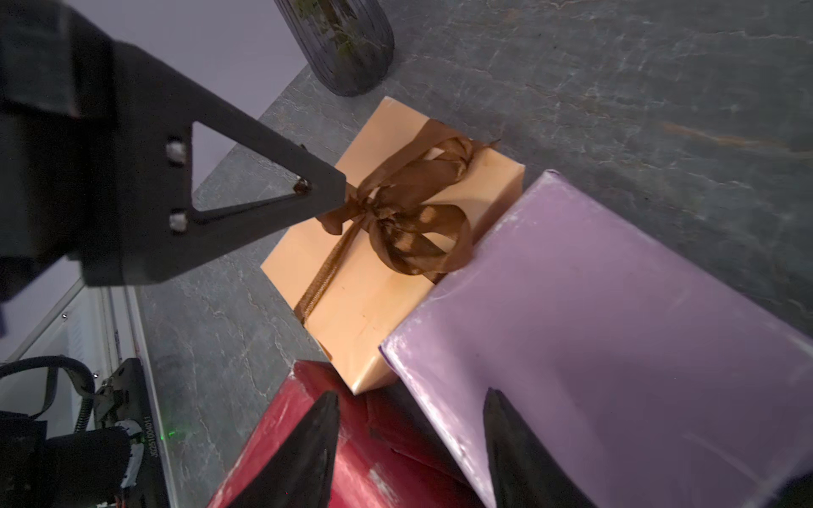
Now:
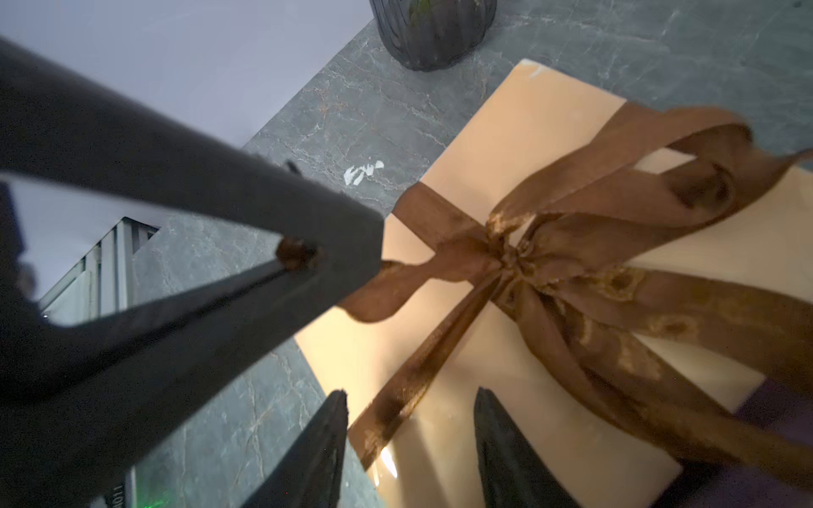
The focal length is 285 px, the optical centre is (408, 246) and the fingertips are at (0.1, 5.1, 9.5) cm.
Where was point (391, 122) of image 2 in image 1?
[328, 135]
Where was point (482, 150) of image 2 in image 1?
[361, 151]
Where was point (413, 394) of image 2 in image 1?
[327, 279]
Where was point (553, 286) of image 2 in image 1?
[386, 219]
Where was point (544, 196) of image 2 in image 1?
[383, 175]
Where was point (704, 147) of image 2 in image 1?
[447, 146]
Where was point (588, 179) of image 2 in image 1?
[401, 162]
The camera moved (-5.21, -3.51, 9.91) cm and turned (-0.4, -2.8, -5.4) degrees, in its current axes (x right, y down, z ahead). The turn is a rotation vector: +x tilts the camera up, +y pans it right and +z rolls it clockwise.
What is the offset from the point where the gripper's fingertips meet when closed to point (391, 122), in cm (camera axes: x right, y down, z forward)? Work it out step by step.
Match in image 1: (328, 135)
Lens distortion: small
With the camera's turn undone = (328, 135) rotated by (0.4, 2.8, 5.4) degrees = (353, 128)
Shift in x = 353 − 391 = -38 px
Pixels from centre = 353 − 408 = -55 px
Depth = (focal length × move right − pixels from centre × move ahead) ÷ shift = (285 × (-5.21) − (-55) × 9.91) ÷ (-38) = (-1484.85 − (-545.05)) ÷ (-38) = -939.8 ÷ (-38) = 24.7 cm
Right of the camera ≈ -1.5 cm
Down from the camera ≈ -10.0 cm
Offset = (right, down, depth) − fingertips = (-1.5, -10.0, 24.7) − (0.1, 5.1, 9.5) = (-1.6, -15.1, 15.2) cm
Between the fingers? no
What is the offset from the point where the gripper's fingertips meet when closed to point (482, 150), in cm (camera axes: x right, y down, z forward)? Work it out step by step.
Match in image 1: (361, 151)
Lens distortion: small
With the camera's turn undone = (361, 151) rotated by (0.4, 2.8, 5.4) degrees = (384, 146)
Shift in x = 384 − 482 = -98 px
Pixels from centre = 384 − 408 = -24 px
Depth = (focal length × move right − pixels from centre × move ahead) ÷ shift = (285 × (-5.21) − (-24) × 9.91) ÷ (-98) = (-1484.85 − (-237.84)) ÷ (-98) = -1247.01 ÷ (-98) = 12.7 cm
Right of the camera ≈ 3.3 cm
Down from the camera ≈ -4.0 cm
Offset = (right, down, depth) − fingertips = (3.3, -4.0, 12.7) − (0.1, 5.1, 9.5) = (3.2, -9.1, 3.2) cm
Between the fingers? no
